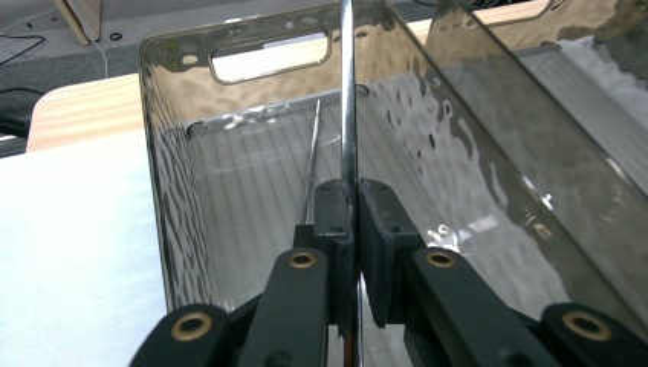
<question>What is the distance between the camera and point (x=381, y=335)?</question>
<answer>176 mm</answer>
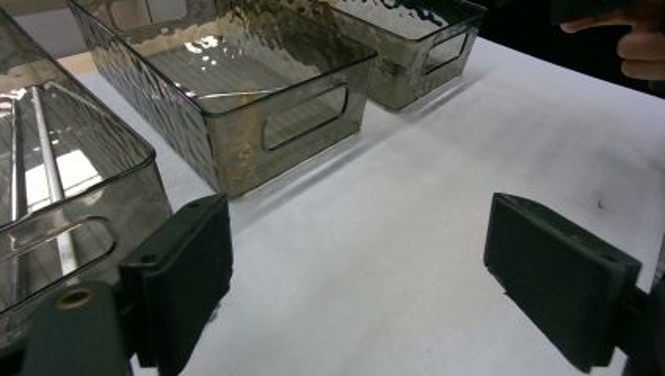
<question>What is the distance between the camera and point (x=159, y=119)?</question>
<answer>273 mm</answer>
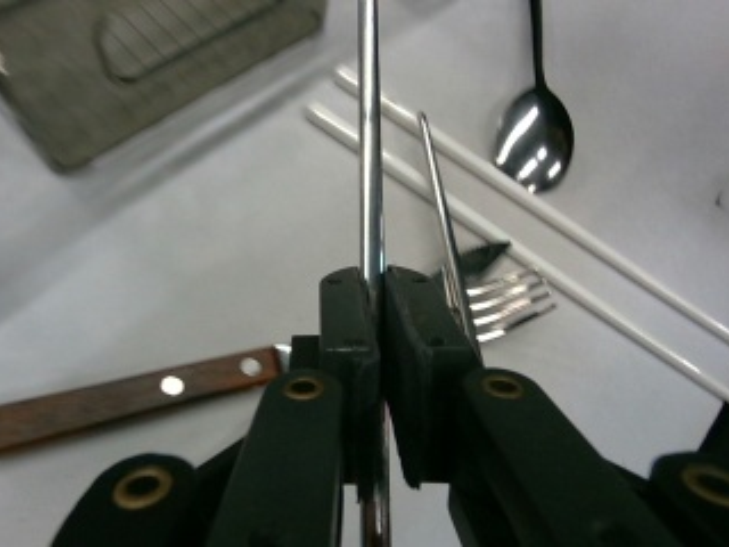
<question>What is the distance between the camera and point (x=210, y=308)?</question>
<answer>184 mm</answer>
